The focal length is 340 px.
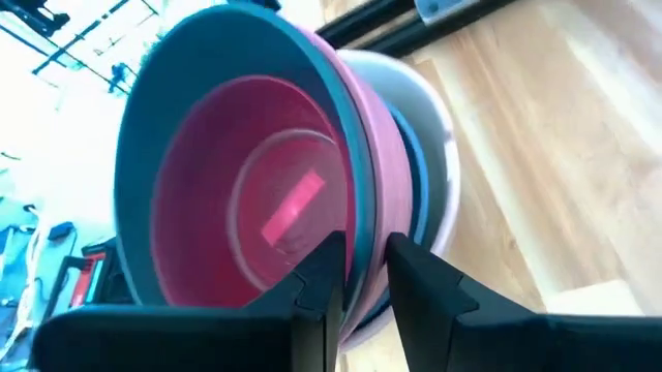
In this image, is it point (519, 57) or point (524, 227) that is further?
point (519, 57)

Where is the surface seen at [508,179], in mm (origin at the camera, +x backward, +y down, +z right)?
(-220, -7, 115)

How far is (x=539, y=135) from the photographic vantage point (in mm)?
222

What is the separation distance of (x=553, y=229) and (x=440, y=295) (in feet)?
0.563

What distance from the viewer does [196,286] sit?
0.587ft

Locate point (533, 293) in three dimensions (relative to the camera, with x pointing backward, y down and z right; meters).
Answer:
(-0.189, 0.059, 0.113)

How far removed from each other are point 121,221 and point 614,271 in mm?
258

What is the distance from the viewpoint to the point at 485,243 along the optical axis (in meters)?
0.211

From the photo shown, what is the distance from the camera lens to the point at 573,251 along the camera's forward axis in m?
0.188

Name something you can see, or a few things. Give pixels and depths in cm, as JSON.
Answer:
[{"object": "hot pink bowl", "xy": [259, 202], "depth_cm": 19.4}, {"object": "teal bowl", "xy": [207, 62], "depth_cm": 15.8}]

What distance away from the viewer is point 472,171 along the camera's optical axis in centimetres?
23.3

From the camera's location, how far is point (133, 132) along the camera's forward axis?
16.8 centimetres

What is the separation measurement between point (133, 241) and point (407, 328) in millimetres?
151

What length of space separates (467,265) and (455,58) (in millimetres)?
172

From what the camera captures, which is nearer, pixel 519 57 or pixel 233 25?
pixel 233 25

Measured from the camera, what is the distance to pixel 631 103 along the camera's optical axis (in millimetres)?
204

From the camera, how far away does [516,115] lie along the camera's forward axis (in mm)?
234

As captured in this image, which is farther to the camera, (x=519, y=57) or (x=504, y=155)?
(x=519, y=57)
